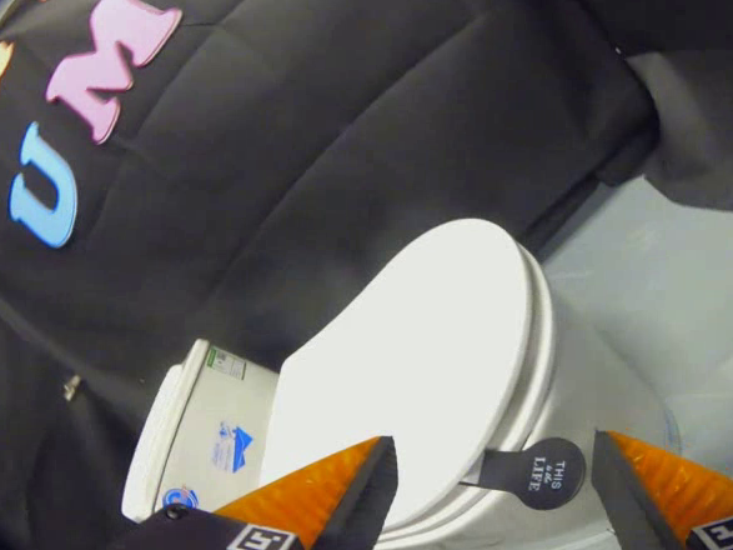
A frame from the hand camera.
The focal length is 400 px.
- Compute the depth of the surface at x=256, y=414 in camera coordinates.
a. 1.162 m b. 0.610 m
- b. 0.610 m
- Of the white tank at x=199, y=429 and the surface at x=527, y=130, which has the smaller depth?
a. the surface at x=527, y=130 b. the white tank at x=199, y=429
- b. the white tank at x=199, y=429
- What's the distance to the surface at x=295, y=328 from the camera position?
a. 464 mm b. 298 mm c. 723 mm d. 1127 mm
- d. 1127 mm
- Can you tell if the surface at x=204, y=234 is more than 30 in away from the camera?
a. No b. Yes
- b. Yes
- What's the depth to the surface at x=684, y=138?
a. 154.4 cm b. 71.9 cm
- b. 71.9 cm
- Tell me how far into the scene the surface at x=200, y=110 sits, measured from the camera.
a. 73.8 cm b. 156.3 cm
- a. 73.8 cm
